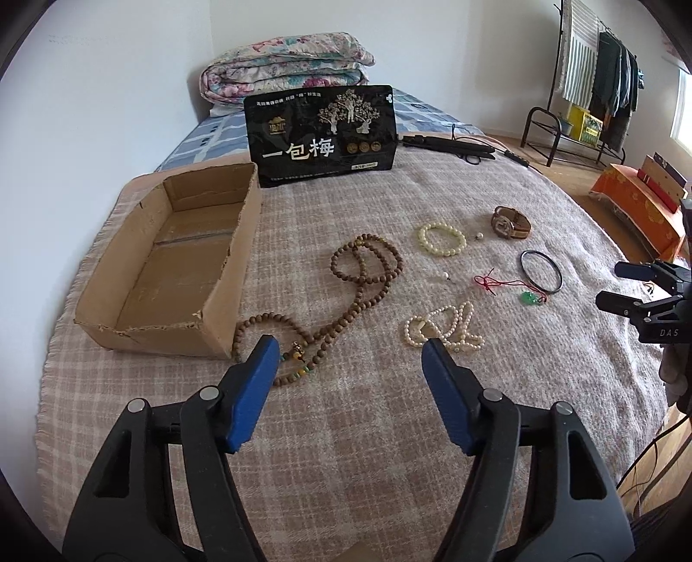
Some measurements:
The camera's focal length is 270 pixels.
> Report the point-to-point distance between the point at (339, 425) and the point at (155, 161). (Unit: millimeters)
810 mm
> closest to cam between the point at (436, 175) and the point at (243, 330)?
the point at (243, 330)
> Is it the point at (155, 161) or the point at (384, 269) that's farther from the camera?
the point at (155, 161)
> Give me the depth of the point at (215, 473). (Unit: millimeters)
42 mm
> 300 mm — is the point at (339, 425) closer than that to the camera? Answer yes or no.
yes
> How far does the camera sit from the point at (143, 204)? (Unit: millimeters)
281 mm
